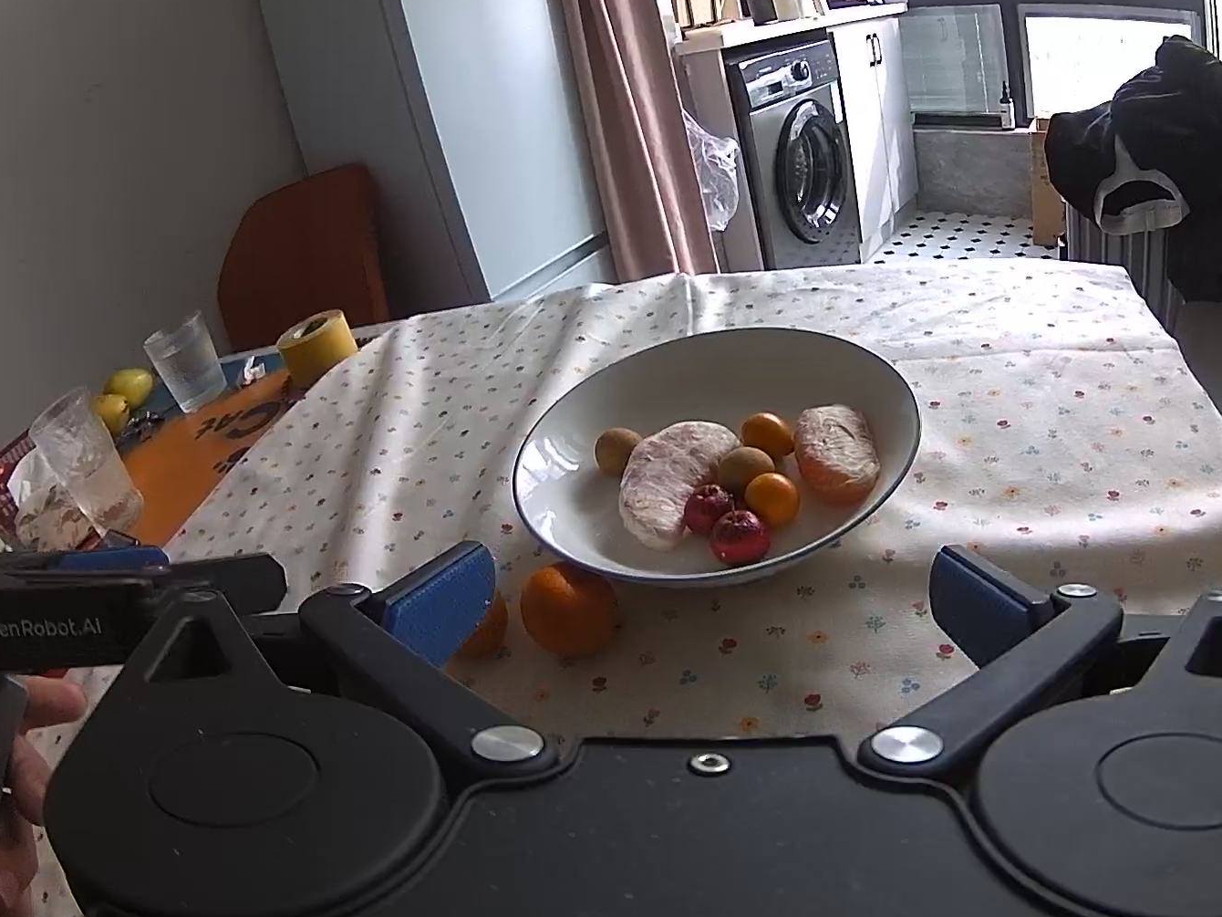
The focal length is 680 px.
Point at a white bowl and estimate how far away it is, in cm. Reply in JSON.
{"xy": [722, 378], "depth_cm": 41.9}
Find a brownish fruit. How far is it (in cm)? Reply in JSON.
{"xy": [742, 464], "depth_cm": 33.1}
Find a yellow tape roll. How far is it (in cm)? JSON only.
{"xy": [322, 340], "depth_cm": 59.9}
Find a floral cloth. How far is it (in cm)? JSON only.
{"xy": [1077, 456], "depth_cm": 31.8}
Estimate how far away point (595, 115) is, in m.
1.257
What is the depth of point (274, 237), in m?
1.147
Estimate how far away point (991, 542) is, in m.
0.280
